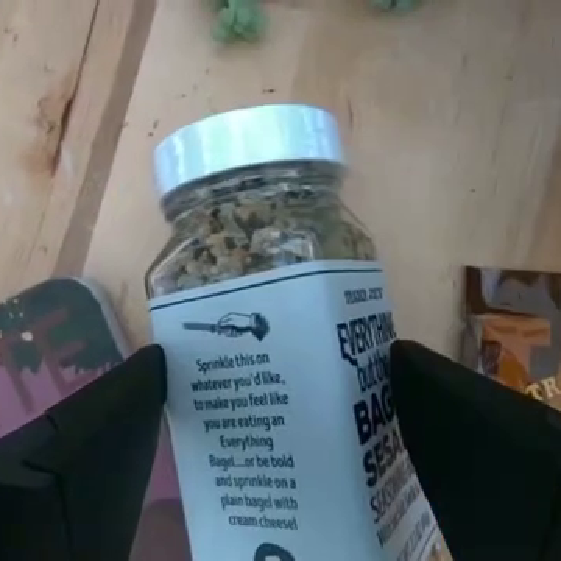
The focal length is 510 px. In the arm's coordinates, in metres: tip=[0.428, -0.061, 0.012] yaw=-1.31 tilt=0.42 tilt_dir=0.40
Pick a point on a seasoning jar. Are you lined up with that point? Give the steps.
Seasoning jar: pixel (265, 278)
Spot straight below the gripper: (277, 373)
Gap right in the image ~ -0.002 m
Gap up in the image ~ 0.019 m
Image right, in the arm's axes = (cos(yaw), sin(yaw)) = (cos(-1.31), sin(-1.31)) = (0.258, -0.966)
Image up, in the arm's axes = (-sin(yaw), cos(yaw)) = (0.966, 0.258)
Move = gap right * image right + gap up * image up = -0.002 * (0.258, -0.966) + 0.019 * (0.966, 0.258) = (0.018, 0.007) m
New position = tip + move = (0.428, -0.061) + (0.018, 0.007) = (0.446, -0.054) m
Distance to move = sqrt(0.018**2 + 0.007**2) = 0.019 m
Lined up (within 0.02 m)? 0.019 < 0.02, so yes
